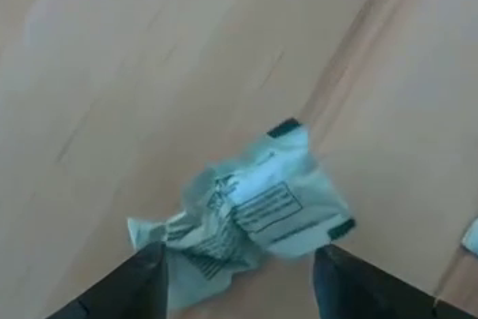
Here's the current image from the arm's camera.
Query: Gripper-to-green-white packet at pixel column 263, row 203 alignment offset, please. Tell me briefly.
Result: Approximately 4 millimeters to the right and 18 millimeters up.
